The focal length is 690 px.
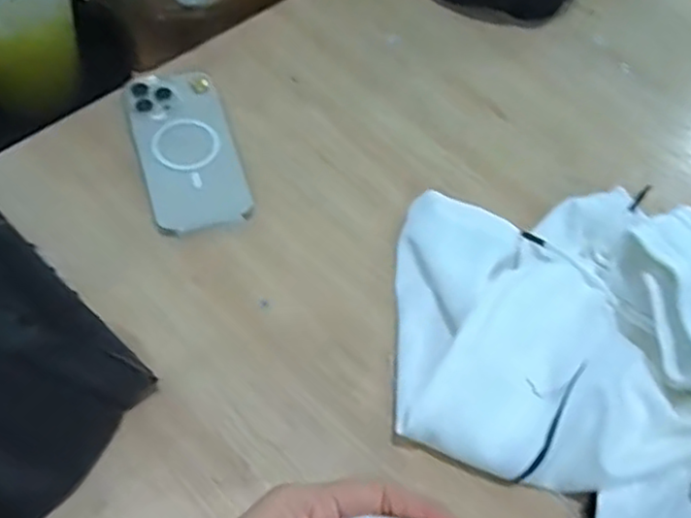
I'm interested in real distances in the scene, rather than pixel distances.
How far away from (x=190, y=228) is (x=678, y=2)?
0.575 meters

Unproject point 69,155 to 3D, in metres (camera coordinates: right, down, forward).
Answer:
(-0.221, -0.083, 0.551)

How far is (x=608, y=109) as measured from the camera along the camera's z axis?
0.655 metres

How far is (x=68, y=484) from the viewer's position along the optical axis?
1.394ft

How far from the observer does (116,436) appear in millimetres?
441

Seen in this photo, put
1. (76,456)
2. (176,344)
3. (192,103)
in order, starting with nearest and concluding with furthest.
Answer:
(76,456) → (176,344) → (192,103)

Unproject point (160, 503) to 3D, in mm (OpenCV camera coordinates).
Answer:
(-115, 153, 429)

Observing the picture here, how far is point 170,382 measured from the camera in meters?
0.472

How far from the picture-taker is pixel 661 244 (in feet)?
1.444

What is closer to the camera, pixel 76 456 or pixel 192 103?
pixel 76 456

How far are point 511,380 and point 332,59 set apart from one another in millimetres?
356

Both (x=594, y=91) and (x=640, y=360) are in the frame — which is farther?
(x=594, y=91)

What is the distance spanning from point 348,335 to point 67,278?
211mm

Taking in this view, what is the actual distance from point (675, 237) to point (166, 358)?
349mm

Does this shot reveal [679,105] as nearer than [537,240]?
No

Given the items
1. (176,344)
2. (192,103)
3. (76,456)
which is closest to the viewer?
(76,456)

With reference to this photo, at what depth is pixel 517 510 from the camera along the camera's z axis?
452 mm

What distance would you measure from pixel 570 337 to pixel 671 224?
9.9 centimetres

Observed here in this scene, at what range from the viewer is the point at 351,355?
0.500m

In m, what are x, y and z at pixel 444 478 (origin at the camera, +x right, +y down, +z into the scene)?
(0.065, 0.146, 0.456)

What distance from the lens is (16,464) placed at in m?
0.417

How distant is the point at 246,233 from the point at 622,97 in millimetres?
389

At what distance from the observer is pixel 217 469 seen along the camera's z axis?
449mm
